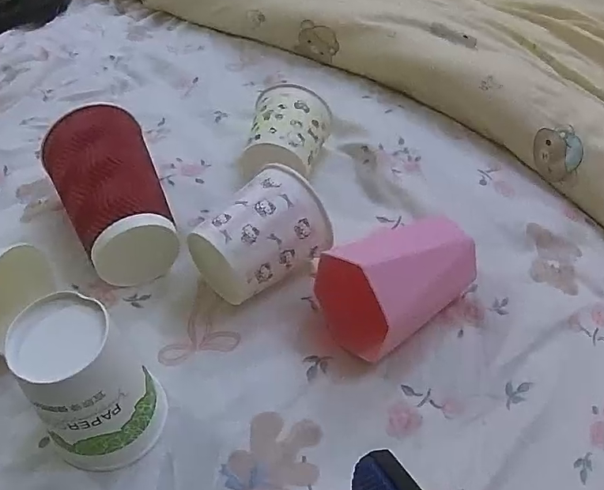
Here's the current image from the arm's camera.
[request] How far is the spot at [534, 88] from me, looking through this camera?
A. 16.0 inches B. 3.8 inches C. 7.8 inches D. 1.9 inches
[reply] A
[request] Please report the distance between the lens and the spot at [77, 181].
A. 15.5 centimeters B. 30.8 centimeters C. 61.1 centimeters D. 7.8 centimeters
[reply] B
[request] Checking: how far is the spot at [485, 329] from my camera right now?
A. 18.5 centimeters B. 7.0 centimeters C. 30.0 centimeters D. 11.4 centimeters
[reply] C
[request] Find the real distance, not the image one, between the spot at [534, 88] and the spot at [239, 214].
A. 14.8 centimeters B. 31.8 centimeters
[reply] B
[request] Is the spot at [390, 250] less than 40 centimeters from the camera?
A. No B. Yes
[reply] B
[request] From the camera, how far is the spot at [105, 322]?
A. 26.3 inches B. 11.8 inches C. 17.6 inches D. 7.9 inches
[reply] D
